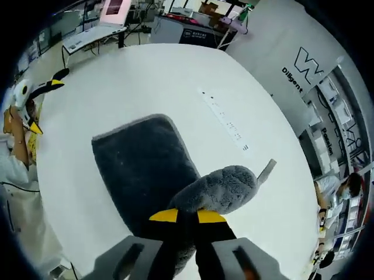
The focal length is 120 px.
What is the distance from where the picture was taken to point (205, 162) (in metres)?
0.296

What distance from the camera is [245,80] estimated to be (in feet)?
1.956

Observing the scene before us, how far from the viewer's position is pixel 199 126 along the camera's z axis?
0.330 meters

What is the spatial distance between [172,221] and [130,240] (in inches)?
1.49

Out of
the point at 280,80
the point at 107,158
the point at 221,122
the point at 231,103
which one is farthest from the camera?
the point at 280,80

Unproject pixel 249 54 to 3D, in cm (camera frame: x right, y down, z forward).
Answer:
(122.5, -188.5, 163.9)

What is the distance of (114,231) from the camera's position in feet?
0.561

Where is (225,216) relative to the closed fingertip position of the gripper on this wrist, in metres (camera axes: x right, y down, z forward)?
(0.080, 0.108, 0.129)

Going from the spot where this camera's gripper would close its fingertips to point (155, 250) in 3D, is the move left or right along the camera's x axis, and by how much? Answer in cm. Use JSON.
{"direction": "left", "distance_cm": 2.8}

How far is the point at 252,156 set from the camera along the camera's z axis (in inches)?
14.12

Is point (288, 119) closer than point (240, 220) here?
No

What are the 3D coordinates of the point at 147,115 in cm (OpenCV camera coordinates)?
(-10.2, -8.7, 29.4)

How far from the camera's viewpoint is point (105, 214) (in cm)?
17.9

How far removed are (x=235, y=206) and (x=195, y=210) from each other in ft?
0.126

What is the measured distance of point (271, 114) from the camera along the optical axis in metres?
0.545

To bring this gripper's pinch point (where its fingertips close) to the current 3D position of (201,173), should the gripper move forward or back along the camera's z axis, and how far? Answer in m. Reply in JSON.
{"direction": "forward", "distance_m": 0.154}

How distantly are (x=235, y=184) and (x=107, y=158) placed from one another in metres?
0.218

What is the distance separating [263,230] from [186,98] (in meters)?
0.485

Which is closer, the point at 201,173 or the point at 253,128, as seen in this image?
the point at 201,173

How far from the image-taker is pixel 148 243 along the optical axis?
5.3cm

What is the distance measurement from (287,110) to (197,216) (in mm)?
2669

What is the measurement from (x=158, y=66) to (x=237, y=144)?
16.07 inches

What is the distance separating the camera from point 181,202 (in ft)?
0.364

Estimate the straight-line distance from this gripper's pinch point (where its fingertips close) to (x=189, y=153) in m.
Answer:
0.169

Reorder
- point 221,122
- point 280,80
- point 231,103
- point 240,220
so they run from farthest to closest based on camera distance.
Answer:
point 280,80
point 231,103
point 221,122
point 240,220

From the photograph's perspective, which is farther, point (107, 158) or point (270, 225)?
point (270, 225)

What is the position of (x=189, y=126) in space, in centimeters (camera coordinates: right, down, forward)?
(0.5, -6.1, 32.1)
